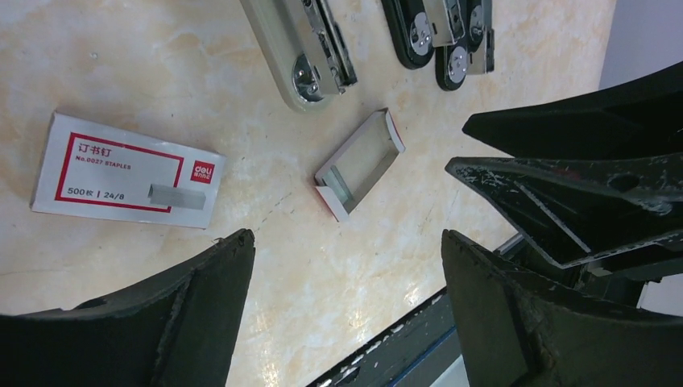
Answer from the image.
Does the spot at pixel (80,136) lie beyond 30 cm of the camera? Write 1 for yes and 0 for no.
0

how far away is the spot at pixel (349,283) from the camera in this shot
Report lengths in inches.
10.9 in

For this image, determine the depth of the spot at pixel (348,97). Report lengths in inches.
9.0 in

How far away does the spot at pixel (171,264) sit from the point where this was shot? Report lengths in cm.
17.9 cm

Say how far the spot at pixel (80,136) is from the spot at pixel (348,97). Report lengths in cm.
14.9 cm

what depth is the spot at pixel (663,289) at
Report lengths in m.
0.391 m

